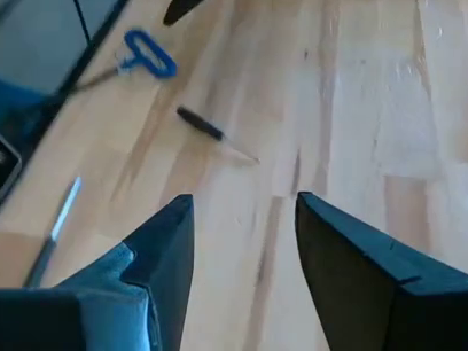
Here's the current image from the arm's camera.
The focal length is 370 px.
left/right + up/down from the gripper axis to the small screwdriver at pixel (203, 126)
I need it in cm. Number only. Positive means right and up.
(-1.9, -4.9)

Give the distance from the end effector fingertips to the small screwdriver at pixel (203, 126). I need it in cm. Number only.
24.1

